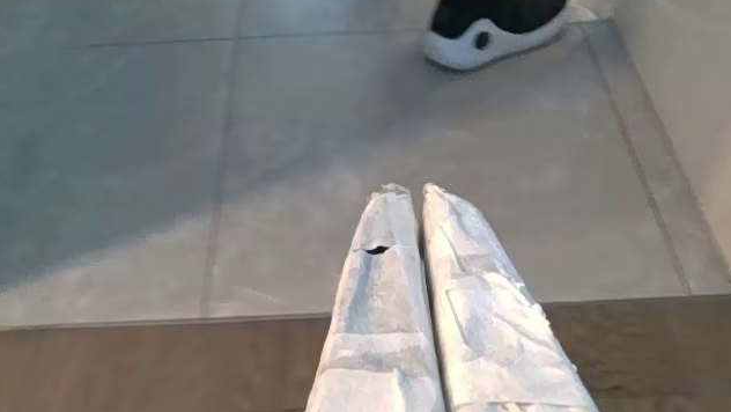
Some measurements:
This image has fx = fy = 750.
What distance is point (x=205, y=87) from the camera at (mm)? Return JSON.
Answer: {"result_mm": 1290}
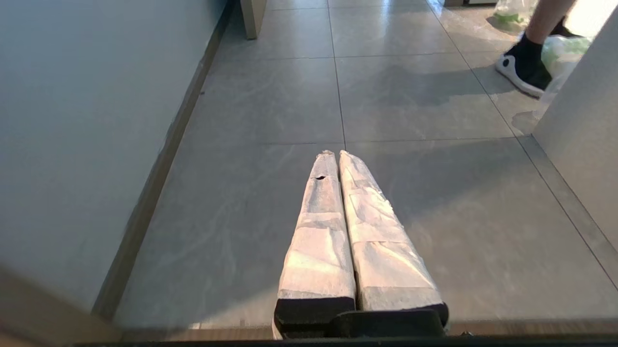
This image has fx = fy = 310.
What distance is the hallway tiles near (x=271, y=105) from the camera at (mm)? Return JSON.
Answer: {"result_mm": 1308}
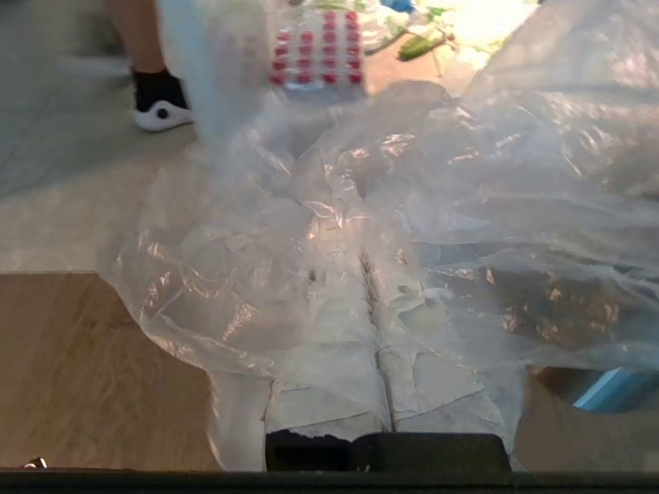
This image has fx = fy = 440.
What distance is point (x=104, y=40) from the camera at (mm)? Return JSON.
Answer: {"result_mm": 1607}
